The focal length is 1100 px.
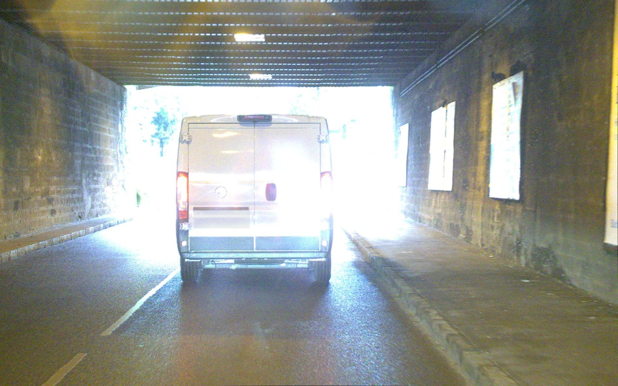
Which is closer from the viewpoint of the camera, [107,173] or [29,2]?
[29,2]

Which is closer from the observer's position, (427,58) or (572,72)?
(572,72)

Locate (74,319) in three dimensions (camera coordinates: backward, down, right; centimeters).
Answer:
(-1115, 131, -235)

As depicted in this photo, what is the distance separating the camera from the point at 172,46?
1054 inches

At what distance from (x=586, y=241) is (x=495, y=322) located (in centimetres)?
287

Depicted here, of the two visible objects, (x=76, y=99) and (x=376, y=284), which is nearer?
(x=376, y=284)

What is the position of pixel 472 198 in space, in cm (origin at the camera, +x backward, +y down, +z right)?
(-2079, 18, 311)

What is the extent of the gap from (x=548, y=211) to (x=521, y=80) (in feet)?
8.36

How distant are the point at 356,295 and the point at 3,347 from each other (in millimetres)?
4911

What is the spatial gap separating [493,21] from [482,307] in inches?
345

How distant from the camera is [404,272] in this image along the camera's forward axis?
48.0ft

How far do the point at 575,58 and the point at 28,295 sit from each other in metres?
7.09

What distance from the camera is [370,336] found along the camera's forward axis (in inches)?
393

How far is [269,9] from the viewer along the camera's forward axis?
2082 cm

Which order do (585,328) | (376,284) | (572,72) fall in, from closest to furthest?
(585,328) < (572,72) < (376,284)

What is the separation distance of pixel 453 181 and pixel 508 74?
6490 millimetres

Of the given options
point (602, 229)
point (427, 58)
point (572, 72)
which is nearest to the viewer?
point (602, 229)

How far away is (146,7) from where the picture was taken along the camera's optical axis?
68.5 feet

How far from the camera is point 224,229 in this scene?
44.7 ft

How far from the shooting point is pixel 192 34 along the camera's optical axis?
2531 cm

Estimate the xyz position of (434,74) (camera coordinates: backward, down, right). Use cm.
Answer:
(-2713, -280, 312)

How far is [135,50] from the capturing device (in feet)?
92.9

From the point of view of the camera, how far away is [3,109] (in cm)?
2017
